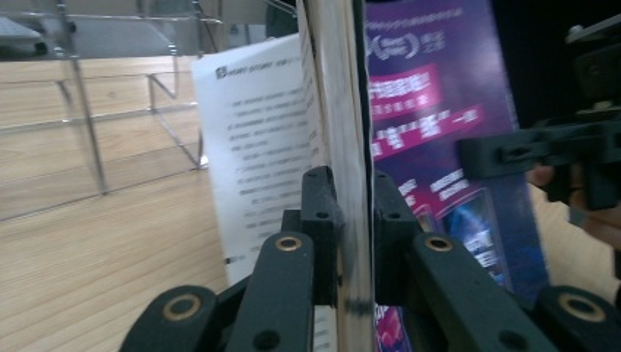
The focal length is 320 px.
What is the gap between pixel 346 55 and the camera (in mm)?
85

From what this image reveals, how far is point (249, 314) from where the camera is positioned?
0.164 feet

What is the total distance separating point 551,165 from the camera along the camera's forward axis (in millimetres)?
180

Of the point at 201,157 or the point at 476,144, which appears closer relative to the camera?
the point at 476,144

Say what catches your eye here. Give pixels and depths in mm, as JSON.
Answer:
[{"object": "white printed sheet", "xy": [257, 140], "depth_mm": 179}]

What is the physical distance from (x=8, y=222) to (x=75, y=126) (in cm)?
12.2

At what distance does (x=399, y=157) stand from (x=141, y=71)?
38.3cm

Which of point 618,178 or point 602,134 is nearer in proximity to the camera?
point 602,134

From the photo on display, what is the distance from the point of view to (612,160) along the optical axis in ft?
0.54

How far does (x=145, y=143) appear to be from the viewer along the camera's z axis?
314 mm

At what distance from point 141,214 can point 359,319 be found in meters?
0.22

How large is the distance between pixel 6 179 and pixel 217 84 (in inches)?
7.80

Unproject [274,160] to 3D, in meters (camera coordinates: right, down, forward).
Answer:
(-0.020, -0.009, 0.179)

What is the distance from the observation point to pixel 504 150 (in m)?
0.18

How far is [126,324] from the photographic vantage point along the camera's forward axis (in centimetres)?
18.5

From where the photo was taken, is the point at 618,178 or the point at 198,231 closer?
the point at 618,178

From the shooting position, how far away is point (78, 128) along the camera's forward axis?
30.6 centimetres

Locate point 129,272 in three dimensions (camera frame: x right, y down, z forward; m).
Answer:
(-0.120, 0.063, 0.209)
